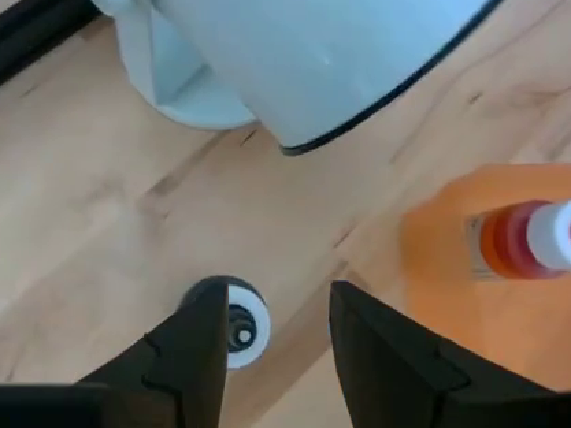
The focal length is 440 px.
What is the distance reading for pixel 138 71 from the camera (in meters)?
0.221

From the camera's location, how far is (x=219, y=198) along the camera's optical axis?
0.251 metres

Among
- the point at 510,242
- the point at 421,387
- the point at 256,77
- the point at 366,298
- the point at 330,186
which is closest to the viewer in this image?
the point at 421,387

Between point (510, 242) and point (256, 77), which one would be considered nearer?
point (256, 77)

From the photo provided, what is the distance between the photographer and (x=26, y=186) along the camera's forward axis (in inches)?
8.88

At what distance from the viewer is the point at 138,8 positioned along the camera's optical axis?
15.5 cm

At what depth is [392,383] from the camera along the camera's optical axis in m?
0.071

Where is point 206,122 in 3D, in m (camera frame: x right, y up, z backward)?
(-0.045, 0.052, -0.249)

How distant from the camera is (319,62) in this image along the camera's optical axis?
138 mm

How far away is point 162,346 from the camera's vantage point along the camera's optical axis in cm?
6.9

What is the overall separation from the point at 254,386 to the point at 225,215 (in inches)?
3.76

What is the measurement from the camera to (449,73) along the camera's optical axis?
0.303m

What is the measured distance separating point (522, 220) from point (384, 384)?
0.490 feet

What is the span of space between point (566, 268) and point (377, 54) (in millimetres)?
120

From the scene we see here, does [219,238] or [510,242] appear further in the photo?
[219,238]

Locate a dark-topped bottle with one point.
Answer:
(243, 331)

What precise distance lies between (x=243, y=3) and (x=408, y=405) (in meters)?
0.120

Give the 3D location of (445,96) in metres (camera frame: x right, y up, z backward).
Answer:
(0.103, 0.076, -0.299)
